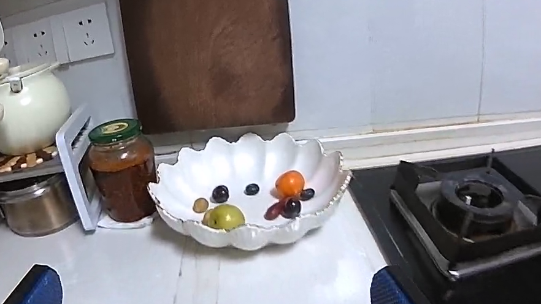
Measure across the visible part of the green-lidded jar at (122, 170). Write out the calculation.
Physical span ~ 9.5 cm
Opposite edges: (95, 181), (154, 158)
Span in the image = sqrt((154 - 95)**2 + (181 - 158)**2) = 63 px
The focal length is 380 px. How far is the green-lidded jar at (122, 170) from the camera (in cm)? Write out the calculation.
Distance = focal length * physical span / span in the image = 380 * 9.5 / 63 = 57.3 cm
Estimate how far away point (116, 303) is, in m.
0.42
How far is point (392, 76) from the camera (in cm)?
61.6
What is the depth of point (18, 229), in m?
0.56
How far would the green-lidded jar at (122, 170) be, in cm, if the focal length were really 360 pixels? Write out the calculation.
Distance = focal length * physical span / span in the image = 360 * 9.5 / 63 = 54.3 cm
